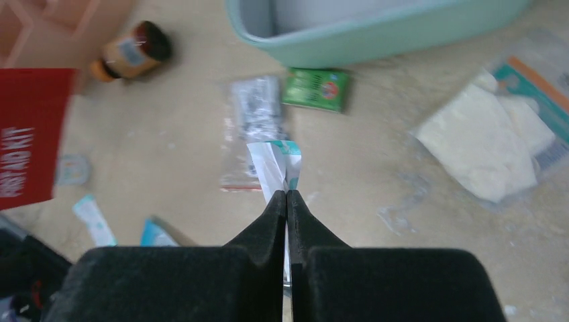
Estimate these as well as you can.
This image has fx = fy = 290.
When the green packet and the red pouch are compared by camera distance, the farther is the green packet.
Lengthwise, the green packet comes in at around 0.056 m.
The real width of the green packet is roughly 0.035 m.
